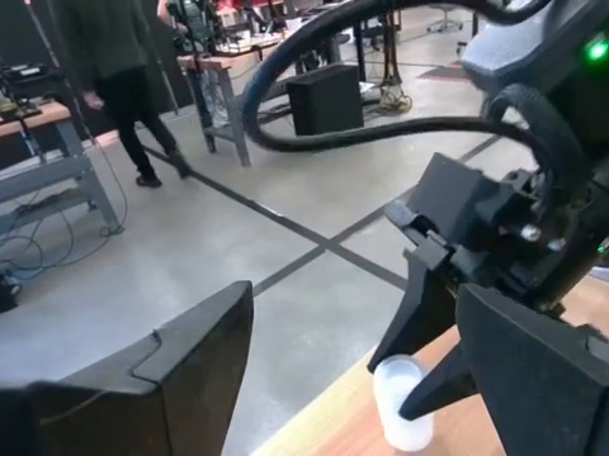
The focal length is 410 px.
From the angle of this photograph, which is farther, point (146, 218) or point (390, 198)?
point (146, 218)

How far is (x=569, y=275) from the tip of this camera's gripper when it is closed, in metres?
0.140

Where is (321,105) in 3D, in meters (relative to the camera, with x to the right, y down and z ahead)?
(0.142, -0.983, 3.309)

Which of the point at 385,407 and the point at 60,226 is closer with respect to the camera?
the point at 385,407

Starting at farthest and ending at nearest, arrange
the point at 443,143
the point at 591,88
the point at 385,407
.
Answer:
the point at 443,143, the point at 385,407, the point at 591,88

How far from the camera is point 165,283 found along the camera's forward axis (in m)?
2.256

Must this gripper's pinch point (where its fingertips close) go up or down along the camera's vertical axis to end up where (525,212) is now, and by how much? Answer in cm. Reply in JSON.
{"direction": "up", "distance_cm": 2.7}

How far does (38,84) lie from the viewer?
271.3cm

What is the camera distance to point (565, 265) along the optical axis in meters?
0.189

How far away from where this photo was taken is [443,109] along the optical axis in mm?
3836

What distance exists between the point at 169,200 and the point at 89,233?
0.582 metres

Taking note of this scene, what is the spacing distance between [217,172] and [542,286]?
3.397 m

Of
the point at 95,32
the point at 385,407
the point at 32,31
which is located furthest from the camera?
the point at 32,31

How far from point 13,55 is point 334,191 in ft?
10.730

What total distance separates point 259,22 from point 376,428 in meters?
3.980

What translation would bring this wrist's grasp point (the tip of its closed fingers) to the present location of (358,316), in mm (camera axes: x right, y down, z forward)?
(221, 365, 1673)

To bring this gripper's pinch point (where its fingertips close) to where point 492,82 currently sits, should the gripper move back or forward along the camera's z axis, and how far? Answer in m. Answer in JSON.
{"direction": "forward", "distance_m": 0.062}

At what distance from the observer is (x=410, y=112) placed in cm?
391.1

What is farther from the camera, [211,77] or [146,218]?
[211,77]

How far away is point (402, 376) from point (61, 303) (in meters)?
2.470

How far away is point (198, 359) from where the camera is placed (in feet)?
0.231

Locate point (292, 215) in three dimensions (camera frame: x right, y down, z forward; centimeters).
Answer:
(-7.3, -7.6, 263.6)

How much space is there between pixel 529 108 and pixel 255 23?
13.101 ft

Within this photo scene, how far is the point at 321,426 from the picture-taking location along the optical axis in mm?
290

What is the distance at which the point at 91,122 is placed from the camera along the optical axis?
419.9 centimetres

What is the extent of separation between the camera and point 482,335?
9.0 cm

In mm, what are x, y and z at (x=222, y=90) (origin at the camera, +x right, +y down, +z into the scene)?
(-637, -1078, 3262)
